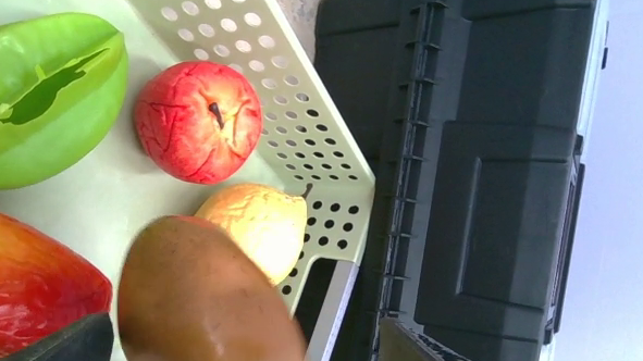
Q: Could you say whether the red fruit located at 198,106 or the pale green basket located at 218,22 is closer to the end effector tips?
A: the red fruit
